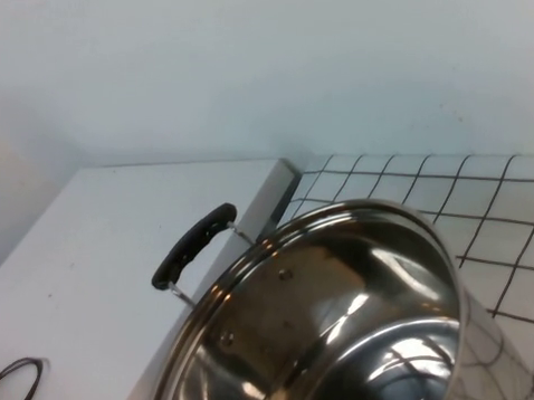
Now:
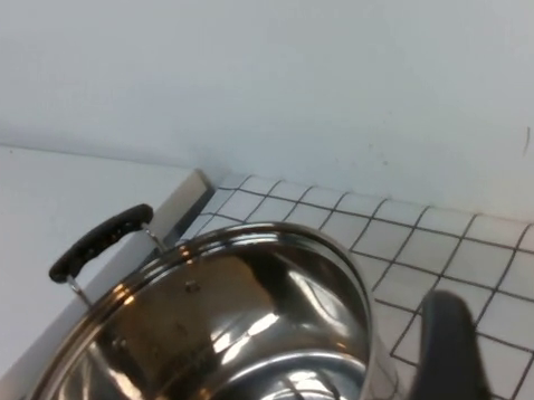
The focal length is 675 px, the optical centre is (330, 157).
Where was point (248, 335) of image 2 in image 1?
[346, 315]
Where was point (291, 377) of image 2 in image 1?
[396, 347]
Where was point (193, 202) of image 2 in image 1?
[284, 191]
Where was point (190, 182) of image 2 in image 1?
[277, 172]
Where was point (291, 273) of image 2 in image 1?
[373, 250]
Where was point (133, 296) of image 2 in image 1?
[230, 294]
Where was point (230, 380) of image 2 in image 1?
[338, 360]
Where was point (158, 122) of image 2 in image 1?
[235, 120]
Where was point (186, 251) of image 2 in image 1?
[269, 245]
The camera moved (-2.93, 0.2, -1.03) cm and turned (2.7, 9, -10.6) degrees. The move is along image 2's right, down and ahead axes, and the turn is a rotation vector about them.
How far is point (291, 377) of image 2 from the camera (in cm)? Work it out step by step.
Same point in image 1: (396, 347)
Lens distortion: small
Without the rotation = (396, 347) rotated by (-2.7, -9, 10.6) degrees = (251, 381)
Shift in x = 251 − 291 = -40 px
Pixels from centre = 251 − 330 = -79 px
Depth = (focal length × move right − pixels from centre × move ahead) / shift = (675 × (-2.93) − (-79) × (-1.03)) / (-40) = (-1977.75 − 81.37) / (-40) = -2059.12 / (-40) = 51.5 cm
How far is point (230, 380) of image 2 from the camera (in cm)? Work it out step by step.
Same point in image 1: (338, 360)
Lens distortion: small
Without the rotation = (338, 360) rotated by (-2.7, -9, 10.6) degrees = (189, 386)
Shift in x = 189 − 230 = -41 px
Pixels from centre = 189 − 330 = -141 px
Depth = (focal length × move right − pixels from centre × move ahead) / shift = (675 × (-2.93) − (-141) × (-1.03)) / (-41) = (-1977.75 − 145.23) / (-41) = -2122.98 / (-41) = 51.8 cm
